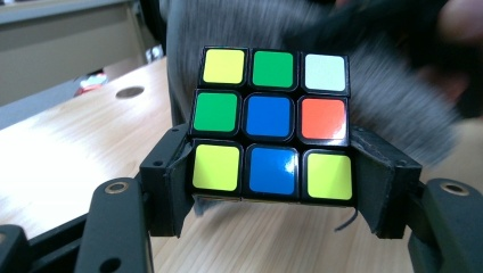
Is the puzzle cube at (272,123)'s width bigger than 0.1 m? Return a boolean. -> false
